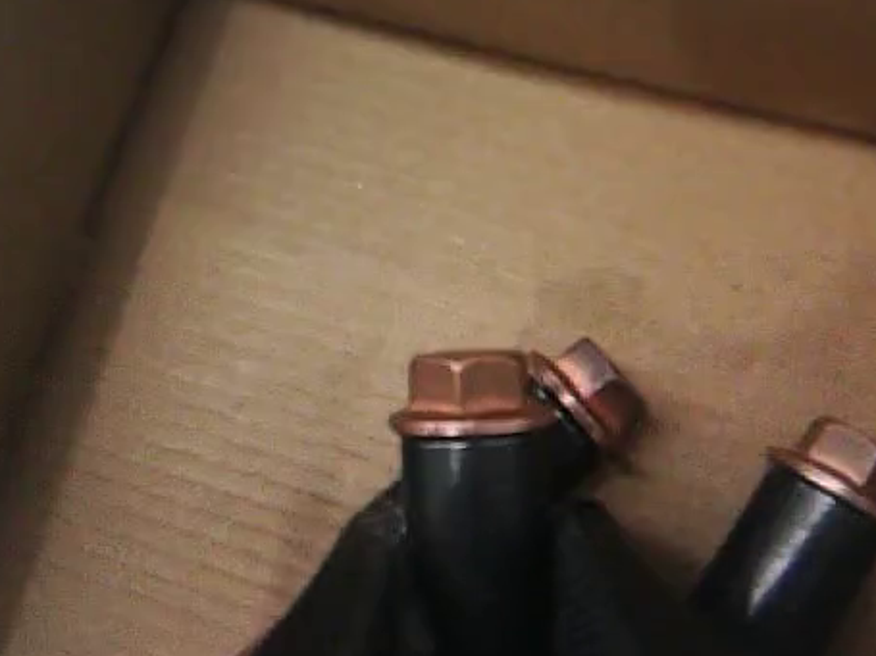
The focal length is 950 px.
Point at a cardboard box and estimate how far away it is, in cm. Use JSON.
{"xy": [206, 151], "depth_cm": 17.3}
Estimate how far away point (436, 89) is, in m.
0.171
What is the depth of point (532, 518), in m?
0.109
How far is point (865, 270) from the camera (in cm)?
15.8
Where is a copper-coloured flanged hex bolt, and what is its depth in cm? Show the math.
Location: (463, 391)
Endpoints: (468, 350), (473, 435)
Size in pixels = sqrt((473 - 468)^2 + (435 - 350)^2) = 85 px
Real size ≈ 1.0 cm
Depth = focal length * real size / size in pixels = 950 * 1.0 / 85 = 11.2 cm
